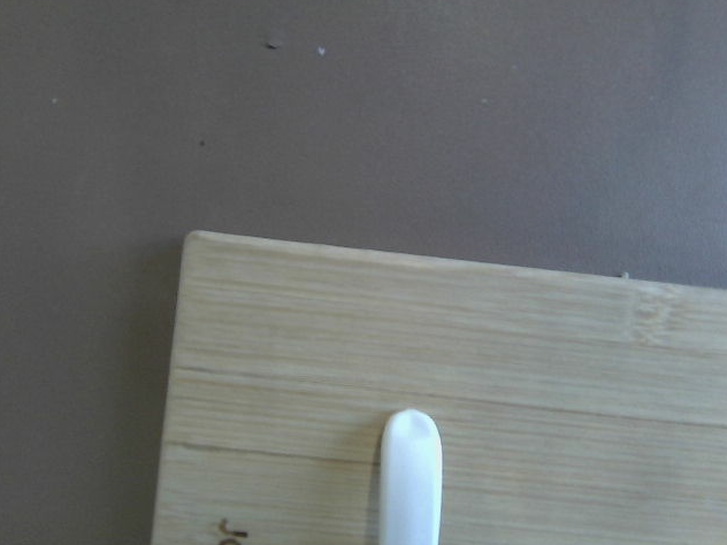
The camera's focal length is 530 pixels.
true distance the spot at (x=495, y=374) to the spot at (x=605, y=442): 4.0 cm
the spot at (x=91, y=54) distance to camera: 17.3 cm
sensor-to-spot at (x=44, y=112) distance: 17.3 cm
